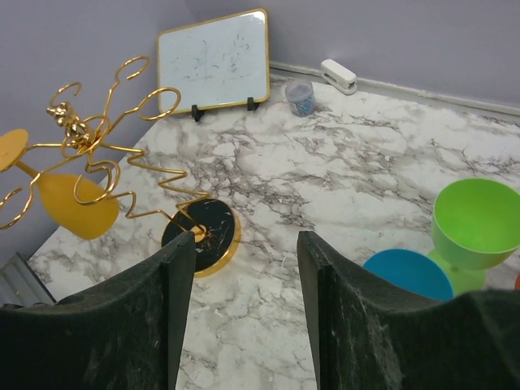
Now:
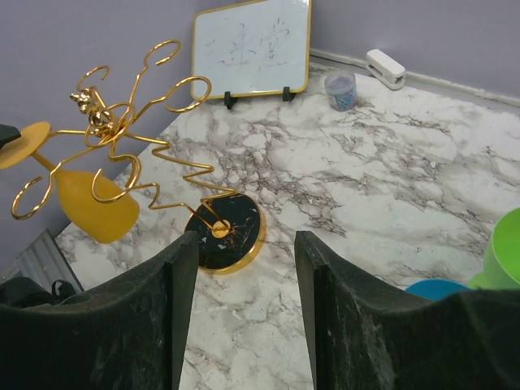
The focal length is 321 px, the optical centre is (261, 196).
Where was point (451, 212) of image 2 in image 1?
[406, 198]
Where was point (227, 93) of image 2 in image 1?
[194, 106]
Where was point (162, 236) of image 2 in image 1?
[140, 247]
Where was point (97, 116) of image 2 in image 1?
[74, 128]
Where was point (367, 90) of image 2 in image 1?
[324, 96]
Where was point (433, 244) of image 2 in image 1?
[392, 228]
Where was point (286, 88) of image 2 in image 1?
[250, 99]
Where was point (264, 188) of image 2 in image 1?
[236, 193]
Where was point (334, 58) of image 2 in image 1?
[292, 69]
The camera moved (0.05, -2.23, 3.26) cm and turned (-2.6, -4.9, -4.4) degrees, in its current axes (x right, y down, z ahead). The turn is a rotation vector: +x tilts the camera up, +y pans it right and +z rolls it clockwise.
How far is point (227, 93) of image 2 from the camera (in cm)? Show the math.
Same point in image 1: (194, 106)
Lens distortion: small
Corrected for the turn = (194, 106) rotated by (2.6, 4.9, 4.4) degrees = (229, 88)
Parallax in y = 88 - 93 = -5 px, too small to triangulate
Depth ≈ 73.5 cm
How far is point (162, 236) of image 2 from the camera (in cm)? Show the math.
Same point in image 1: (140, 247)
Lens distortion: small
Corrected for the turn = (140, 247) rotated by (2.6, 4.9, 4.4) degrees = (168, 223)
Parallax in y = 223 - 236 = -13 px
Pixels from centre = 223 - 196 = 27 px
Depth = (focal length * move down - pixels from centre * move ahead) / parallax = (321 * (-2.23) - 27 * 3.26) / (-13) = (-715.83 - 88.02) / (-13) = -803.85 / (-13) = 61.8 cm
